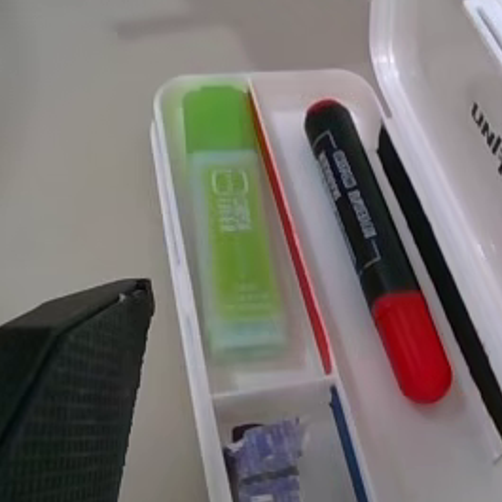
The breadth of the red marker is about 1.6cm.
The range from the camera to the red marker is 23.5cm.
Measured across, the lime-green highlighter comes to 2.3cm.
